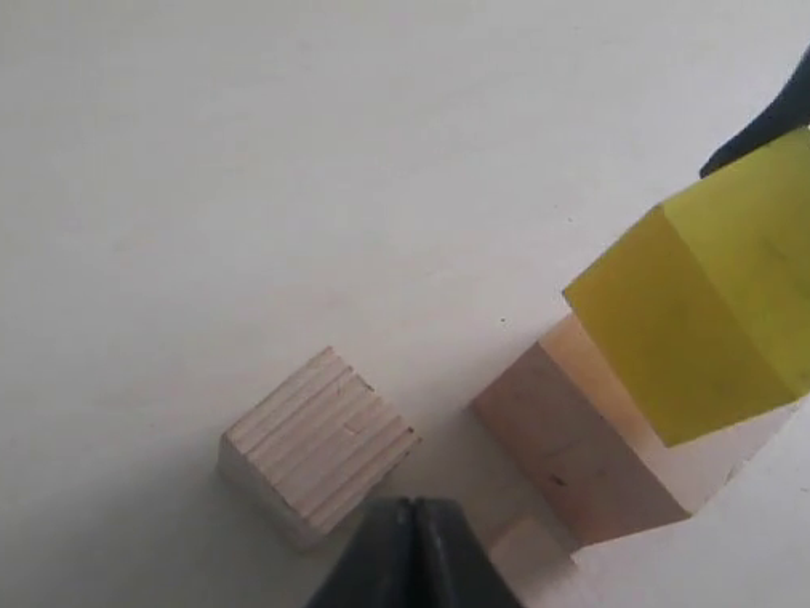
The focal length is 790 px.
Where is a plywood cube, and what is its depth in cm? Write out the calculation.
Location: (324, 439)
Edge pixels: (261, 500), (370, 388)
Size in the image = sqrt((370 - 261)**2 + (500 - 388)**2) = 156 px
Actual size ~ 5.5 cm
Distance from the camera = focal length * actual size / size in the image = 790 * 5.5 / 156 = 27.9 cm
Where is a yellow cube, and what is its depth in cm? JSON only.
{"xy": [764, 276], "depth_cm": 20.7}
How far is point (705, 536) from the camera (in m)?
0.348
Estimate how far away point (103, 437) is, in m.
0.299
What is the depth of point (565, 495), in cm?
31.9
